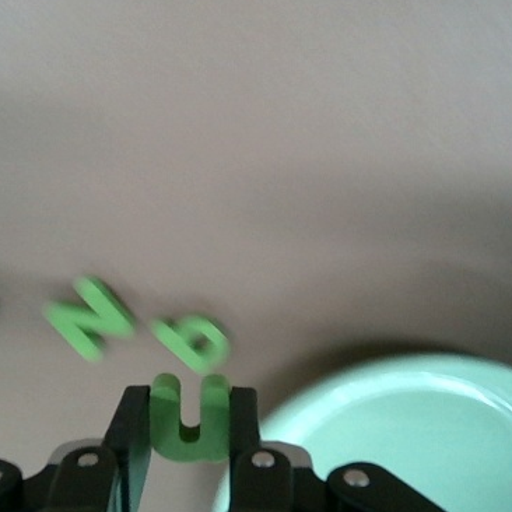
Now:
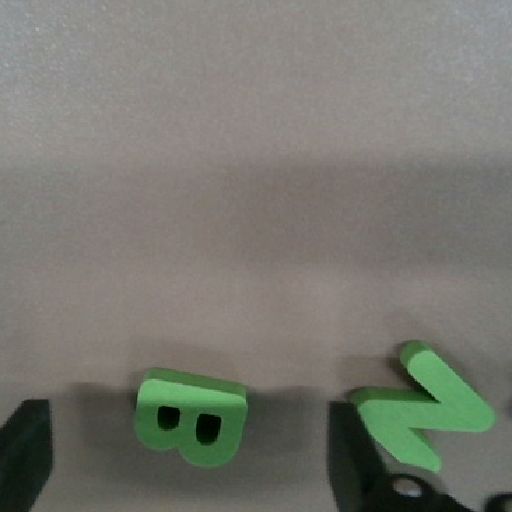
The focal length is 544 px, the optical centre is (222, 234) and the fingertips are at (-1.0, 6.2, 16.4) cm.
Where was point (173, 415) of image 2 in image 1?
out of view
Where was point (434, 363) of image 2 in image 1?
[94, 290]
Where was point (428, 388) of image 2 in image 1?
[92, 306]
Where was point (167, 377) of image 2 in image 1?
out of view
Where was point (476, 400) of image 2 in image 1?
[119, 317]
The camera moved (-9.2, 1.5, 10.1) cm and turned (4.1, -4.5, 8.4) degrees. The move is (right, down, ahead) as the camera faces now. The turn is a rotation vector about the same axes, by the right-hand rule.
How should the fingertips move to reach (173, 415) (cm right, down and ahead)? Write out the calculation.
Same point in image 1: out of view, so can't triangulate
Estimated depth ≈ 16.1 cm
Right of the camera = (x - centre x) × depth / focal length = (173 - 222) × 16.1 / 544 = -1.5 cm
Down from the camera = (y - centre y) × depth / focal length = (415 - 234) × 16.1 / 544 = 5.4 cm
From the fingertips = (right, down, depth) - fingertips = (-1.5, 5.4, 16.1) - (-1.0, 6.2, 16.4) = (-0.5, -0.8, -0.3) cm
Would the fingertips close on that exact spot? yes
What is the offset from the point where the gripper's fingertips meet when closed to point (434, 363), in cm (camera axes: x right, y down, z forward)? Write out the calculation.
Same point in image 1: (94, 290)
Lens distortion: small
Corrected for the turn = (94, 290) rotated by (-4.1, 4.5, -8.4) degrees = (149, 343)
Shift in x = 149 - 434 = -285 px
Pixels from centre = 149 - 222 = -73 px
Depth = (focal length × move right - pixels from centre × move ahead) / shift = (544 × (-9.2) - (-73) × 10.1) / (-285) = (-5004.8 - (-737.3)) / (-285) = -4267.5 / (-285) = 15.0 cm
Right of the camera = (x - centre x) × depth / focal length = (434 - 222) × 15.0 / 544 = 5.8 cm
Down from the camera = (y - centre y) × depth / focal length = (363 - 234) × 15.0 / 544 = 3.6 cm
From the fingertips = (right, down, depth) - fingertips = (5.8, 3.6, 15.0) - (-1.0, 6.2, 16.4) = (6.8, -2.6, -1.4) cm
Would the fingertips close on that exact spot? no
